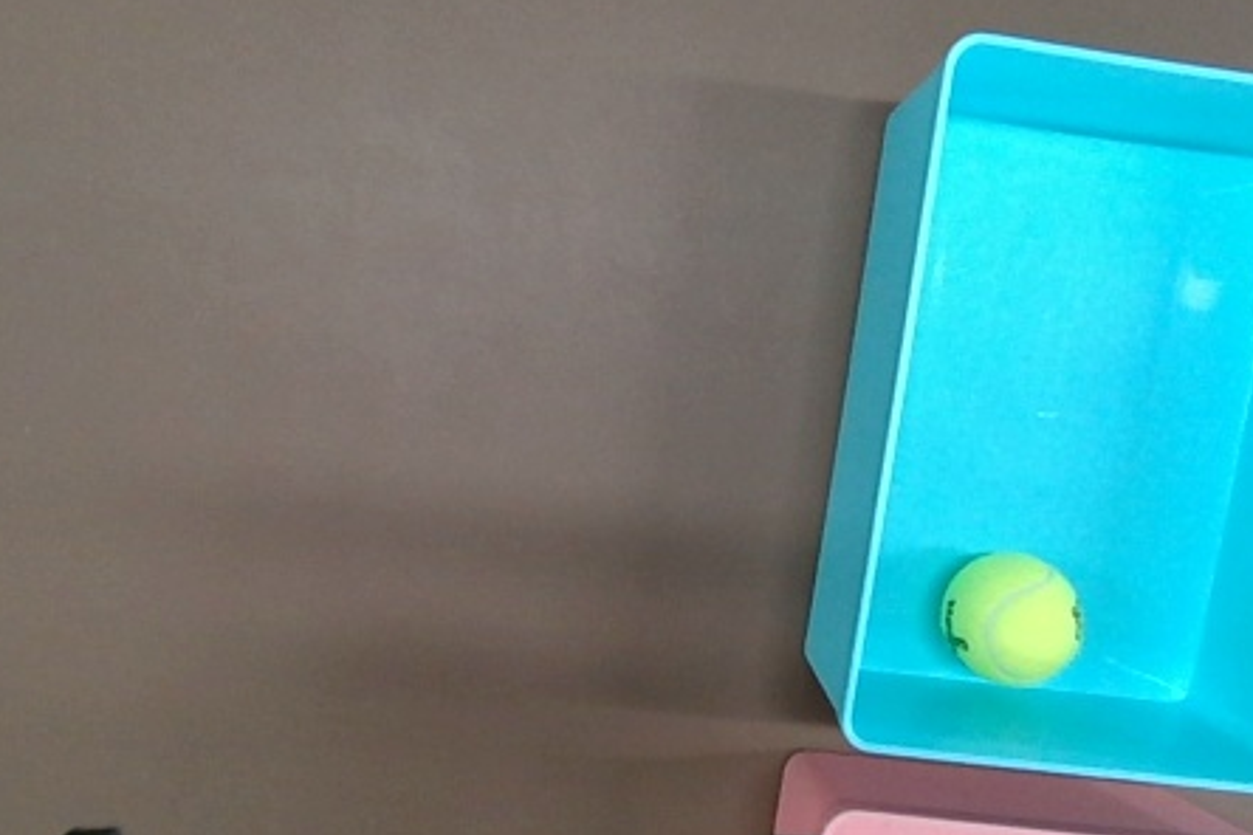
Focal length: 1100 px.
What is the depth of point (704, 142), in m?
0.569
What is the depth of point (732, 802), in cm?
60.9
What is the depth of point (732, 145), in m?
0.570
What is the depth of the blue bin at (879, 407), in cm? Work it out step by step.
Actual size ≈ 32.7 cm
Edges: (1079, 773), (1180, 67)
Size in pixels = √((1180 - 1079)² + (773 - 67)²) = 713 px
Depth = focal length × actual size / size in pixels = 1100 × 32.7 / 713 = 50.4 cm
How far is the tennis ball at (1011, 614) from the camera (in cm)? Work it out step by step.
Actual size ≈ 6.8 cm
Edges: (1011, 554), (1011, 686)
Size in pixels = 686 - 554 = 132 px
Depth = focal length × actual size / size in pixels = 1100 × 6.8 / 132 = 56.7 cm
